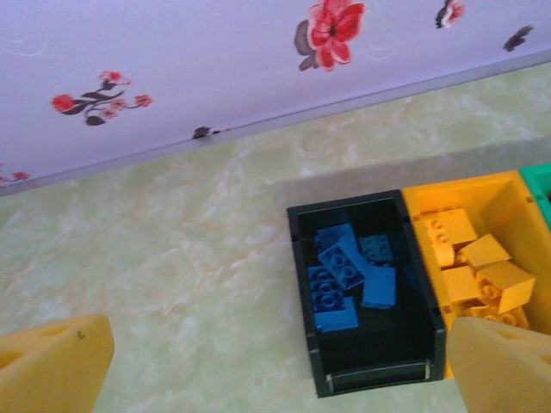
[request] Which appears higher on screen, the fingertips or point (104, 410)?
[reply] The fingertips.
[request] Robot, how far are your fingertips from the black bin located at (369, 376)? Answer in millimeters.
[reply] 268mm.
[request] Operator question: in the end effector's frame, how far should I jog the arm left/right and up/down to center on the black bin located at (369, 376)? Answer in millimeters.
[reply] Right by 84mm, down by 219mm.
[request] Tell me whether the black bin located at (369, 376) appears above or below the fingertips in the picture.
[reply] Below.
